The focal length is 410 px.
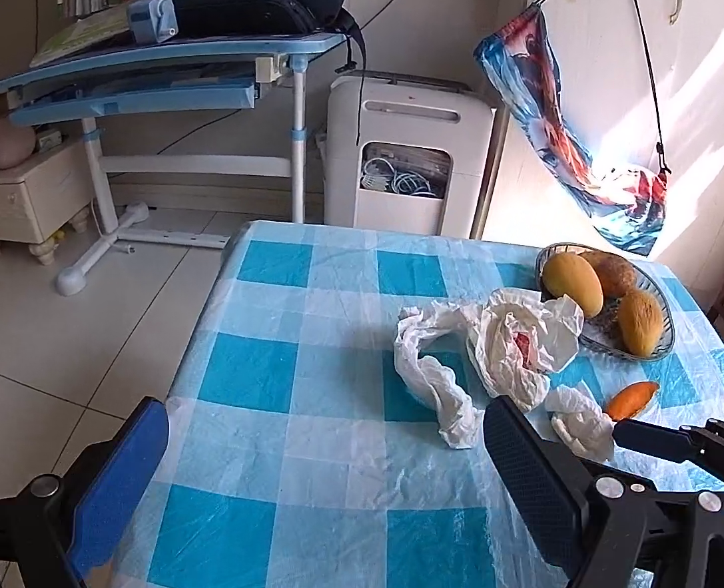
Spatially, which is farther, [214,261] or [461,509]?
[214,261]

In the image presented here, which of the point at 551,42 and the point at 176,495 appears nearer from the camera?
the point at 176,495

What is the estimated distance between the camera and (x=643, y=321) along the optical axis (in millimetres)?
281

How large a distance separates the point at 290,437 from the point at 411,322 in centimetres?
10.1

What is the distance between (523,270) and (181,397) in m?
0.305

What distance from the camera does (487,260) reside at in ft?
1.212

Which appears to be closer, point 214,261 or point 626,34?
point 626,34

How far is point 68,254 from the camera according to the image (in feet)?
3.268

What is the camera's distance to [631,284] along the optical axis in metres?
0.319

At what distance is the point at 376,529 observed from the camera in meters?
0.179

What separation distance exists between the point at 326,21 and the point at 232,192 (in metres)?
0.728

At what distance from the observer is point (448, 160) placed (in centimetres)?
86.8

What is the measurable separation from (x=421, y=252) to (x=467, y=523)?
239 millimetres

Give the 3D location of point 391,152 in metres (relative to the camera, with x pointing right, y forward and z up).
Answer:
(0.071, 0.885, 0.316)

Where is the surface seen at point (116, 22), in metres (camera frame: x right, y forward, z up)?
(-0.478, 0.577, 0.547)

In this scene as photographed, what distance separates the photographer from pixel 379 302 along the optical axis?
31.0cm

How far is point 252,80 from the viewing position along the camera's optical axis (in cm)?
57.2

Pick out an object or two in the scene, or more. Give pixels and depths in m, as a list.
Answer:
- blue study desk (167, 55): 0.484 m
- twisted tissue (427, 375): 0.226 m
- white appliance (407, 155): 0.884 m
- wad (583, 425): 0.220 m
